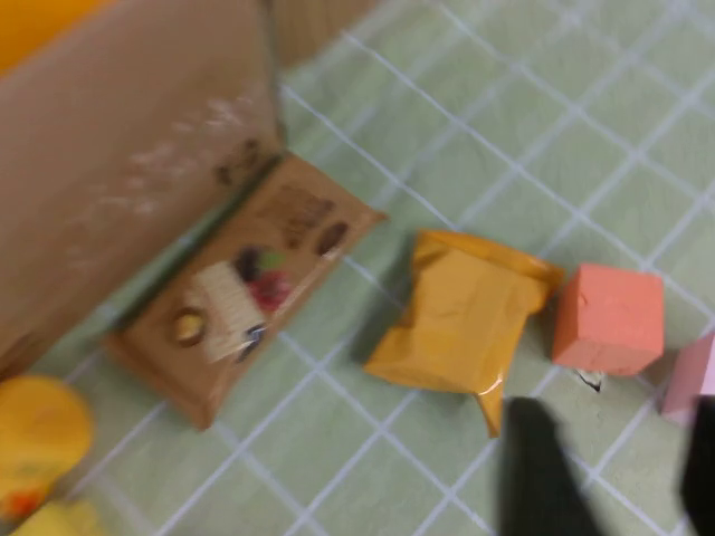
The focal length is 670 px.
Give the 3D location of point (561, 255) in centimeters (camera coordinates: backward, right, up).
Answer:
(-35.1, 10.7, 1.1)

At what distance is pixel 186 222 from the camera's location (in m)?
0.343

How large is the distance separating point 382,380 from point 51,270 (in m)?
0.156

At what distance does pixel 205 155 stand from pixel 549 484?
0.824ft

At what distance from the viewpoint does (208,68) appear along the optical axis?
253 millimetres

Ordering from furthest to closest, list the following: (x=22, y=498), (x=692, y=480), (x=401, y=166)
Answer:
(x=401, y=166) → (x=22, y=498) → (x=692, y=480)

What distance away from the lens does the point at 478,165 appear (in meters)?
0.373

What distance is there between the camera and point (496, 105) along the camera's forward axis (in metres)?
0.388

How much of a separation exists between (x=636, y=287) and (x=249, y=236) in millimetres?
181

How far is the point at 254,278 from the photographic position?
1.058 ft

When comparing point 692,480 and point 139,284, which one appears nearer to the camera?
point 692,480

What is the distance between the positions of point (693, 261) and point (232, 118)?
0.786 ft

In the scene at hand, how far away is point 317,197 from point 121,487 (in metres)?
0.166

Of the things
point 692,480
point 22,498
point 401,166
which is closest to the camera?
point 692,480

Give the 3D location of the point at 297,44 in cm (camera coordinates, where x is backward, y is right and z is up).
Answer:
(-36.6, -3.0, 12.6)

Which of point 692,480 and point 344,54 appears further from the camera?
point 344,54

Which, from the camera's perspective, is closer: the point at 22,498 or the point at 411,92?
the point at 22,498

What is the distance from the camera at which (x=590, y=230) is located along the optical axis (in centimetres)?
35.5

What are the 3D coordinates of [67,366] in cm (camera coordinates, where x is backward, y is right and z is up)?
(-33.1, -13.9, -4.4)

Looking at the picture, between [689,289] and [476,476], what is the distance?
0.474 feet

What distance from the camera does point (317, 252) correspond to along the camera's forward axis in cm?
32.9

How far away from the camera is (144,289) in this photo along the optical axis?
1.135 ft

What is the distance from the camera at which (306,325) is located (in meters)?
0.338
